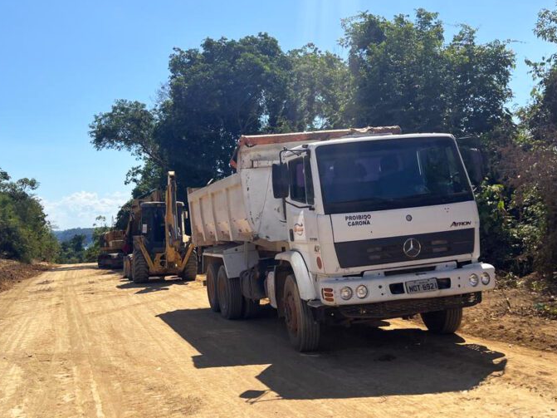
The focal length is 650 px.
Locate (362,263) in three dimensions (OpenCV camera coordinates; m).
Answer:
(0.98, 0.63, 7.79)

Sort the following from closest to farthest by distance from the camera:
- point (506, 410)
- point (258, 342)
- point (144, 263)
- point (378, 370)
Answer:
point (506, 410) → point (378, 370) → point (258, 342) → point (144, 263)

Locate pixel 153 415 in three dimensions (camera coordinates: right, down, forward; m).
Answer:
(-1.20, 1.98, 6.29)

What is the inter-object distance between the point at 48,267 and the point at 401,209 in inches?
1644

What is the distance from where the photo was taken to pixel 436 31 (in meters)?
20.7

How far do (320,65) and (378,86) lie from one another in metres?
13.5

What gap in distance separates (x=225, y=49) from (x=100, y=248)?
14.3 metres

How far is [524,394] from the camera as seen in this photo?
6.28 metres

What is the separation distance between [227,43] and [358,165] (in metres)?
30.3

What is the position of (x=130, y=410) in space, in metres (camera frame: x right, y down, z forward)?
(-1.47, 2.00, 6.49)

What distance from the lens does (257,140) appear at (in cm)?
1080

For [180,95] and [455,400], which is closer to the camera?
[455,400]

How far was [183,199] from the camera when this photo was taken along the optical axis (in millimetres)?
38381

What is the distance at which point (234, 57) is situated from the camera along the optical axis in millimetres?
36268

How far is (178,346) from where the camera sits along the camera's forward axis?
9922mm

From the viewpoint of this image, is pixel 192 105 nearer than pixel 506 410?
No

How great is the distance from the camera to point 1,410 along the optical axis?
6.65m

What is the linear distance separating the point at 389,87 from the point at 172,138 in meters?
18.6

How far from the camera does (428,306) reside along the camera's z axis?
808 centimetres

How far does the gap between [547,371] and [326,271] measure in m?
2.55

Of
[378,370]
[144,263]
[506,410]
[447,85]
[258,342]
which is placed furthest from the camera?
[144,263]

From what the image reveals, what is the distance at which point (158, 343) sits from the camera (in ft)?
33.8

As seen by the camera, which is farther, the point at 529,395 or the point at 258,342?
the point at 258,342
